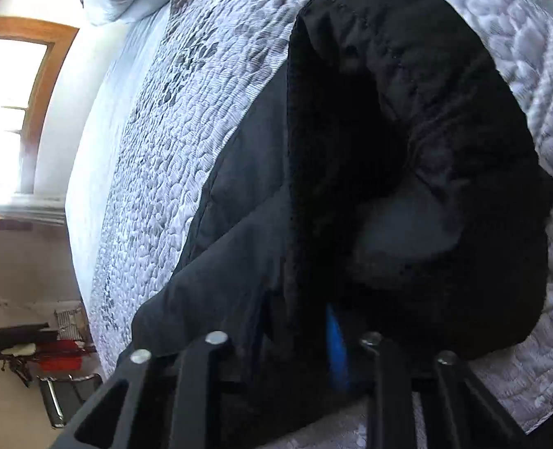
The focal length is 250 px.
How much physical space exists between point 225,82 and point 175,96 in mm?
138

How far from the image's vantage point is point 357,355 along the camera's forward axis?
64 millimetres

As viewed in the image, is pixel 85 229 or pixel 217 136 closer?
pixel 217 136

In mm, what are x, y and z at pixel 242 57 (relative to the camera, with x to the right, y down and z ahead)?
(-38, -170, 215)

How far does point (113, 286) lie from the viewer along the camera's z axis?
486 millimetres

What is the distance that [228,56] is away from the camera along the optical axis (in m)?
0.233

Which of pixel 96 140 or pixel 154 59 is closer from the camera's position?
pixel 154 59

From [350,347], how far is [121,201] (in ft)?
1.716

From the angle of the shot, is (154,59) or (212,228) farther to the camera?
(154,59)

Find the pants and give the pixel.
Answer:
(408, 158)

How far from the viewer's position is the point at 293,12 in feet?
0.577

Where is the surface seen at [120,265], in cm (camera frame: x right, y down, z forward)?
(-32.2, 8.2, 44.3)

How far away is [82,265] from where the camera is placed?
79.7 cm

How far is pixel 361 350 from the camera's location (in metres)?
0.066

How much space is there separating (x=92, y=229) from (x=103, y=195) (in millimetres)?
179

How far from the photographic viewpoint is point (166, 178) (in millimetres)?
296

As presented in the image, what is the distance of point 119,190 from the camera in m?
0.475

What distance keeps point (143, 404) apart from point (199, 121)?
26.3 centimetres
